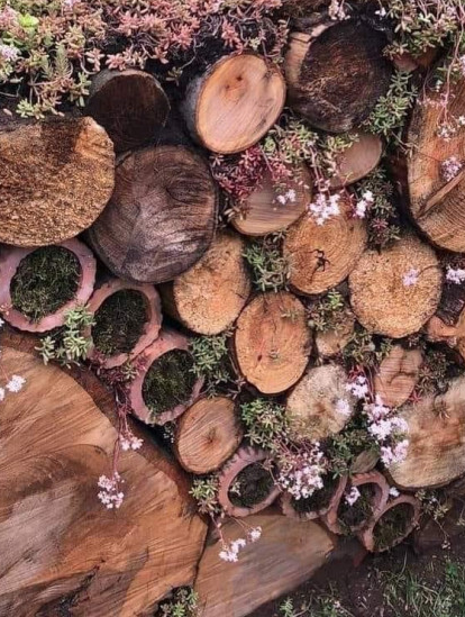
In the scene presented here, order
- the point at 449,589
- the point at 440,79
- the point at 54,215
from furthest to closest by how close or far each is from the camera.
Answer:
the point at 449,589 > the point at 440,79 > the point at 54,215

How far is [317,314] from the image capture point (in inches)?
81.3

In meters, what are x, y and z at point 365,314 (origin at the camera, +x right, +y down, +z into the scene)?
(0.32, 0.01, 2.13)

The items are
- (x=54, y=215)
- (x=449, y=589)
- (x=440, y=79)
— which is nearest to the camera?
(x=54, y=215)

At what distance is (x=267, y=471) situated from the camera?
7.24 feet

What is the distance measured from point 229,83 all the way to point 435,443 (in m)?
1.27

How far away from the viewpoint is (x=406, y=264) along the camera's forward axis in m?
2.10

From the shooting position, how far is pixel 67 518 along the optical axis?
1927 millimetres

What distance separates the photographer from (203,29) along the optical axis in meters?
1.56

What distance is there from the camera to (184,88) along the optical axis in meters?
1.60

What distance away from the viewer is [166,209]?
1.66 m

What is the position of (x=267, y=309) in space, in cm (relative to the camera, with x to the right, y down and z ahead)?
(8, 0, 198)

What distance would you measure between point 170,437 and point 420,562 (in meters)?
0.98

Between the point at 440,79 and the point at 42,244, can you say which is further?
the point at 440,79

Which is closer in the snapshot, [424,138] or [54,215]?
[54,215]

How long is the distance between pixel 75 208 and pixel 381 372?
1.02m

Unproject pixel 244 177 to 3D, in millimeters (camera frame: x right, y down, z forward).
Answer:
(23, -261, 1715)

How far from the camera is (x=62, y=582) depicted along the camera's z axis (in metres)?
2.01

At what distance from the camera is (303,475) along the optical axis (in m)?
2.16

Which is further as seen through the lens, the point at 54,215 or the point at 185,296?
the point at 185,296

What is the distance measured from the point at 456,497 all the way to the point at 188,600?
875 mm

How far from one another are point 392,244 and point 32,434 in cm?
92

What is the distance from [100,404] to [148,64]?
72 centimetres
